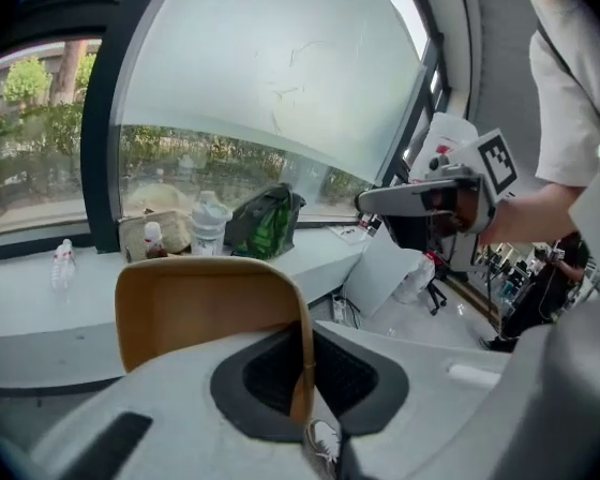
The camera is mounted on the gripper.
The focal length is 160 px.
Query: Report the depth value at the surface at (385,274). I need it in cm. A rough figure will do.
Result: 87cm.
Query: Find any container. Give the pixel, then the depth in cm.
Result: (203,306), 12cm
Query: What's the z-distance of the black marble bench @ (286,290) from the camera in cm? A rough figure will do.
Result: No black marble bench in view.
